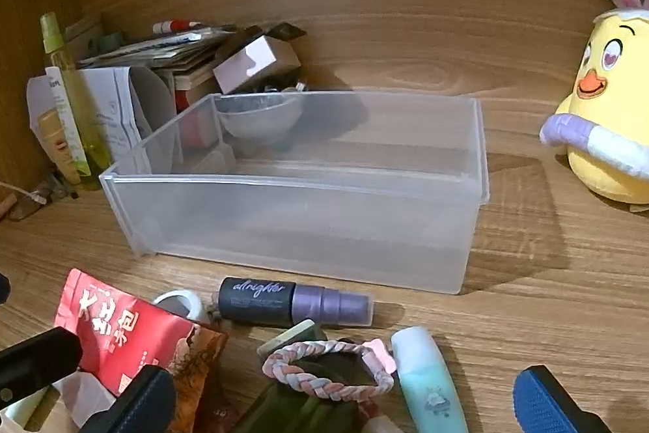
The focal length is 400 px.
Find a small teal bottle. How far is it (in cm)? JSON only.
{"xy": [424, 376], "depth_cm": 18.6}
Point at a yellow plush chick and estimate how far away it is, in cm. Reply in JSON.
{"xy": [641, 82], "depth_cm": 21.8}
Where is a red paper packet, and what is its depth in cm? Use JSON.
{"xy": [124, 335], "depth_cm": 19.5}
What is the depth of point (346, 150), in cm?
36.8
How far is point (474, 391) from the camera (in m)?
0.192
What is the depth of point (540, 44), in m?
0.344
